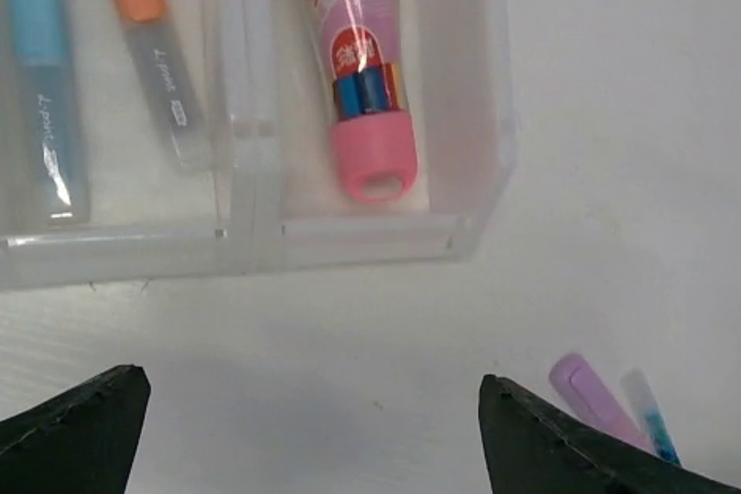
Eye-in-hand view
Query: How far sideways must you move the gripper to be aligned with the stubby pink marker @ (362, 74)? (in centimetres) Return JSON. Positive means left.
Result: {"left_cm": -1.8}
Query: If we only count the gripper's forward direction, how far is the blue highlighter @ (43, 90) from the fingertips? (in centimetres) Return JSON.
Result: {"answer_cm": 17.9}
Query: Verify: TCP axis passes within 4.4 centimetres of the orange highlighter @ (153, 51). Return JSON.
Result: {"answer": false}
